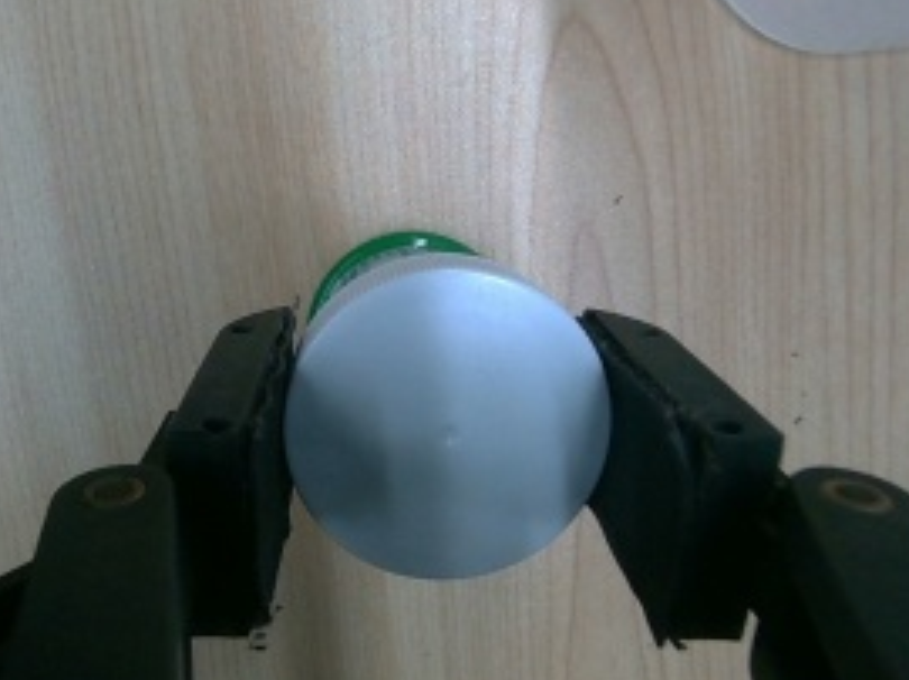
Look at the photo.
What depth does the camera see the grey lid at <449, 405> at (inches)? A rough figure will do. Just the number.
3
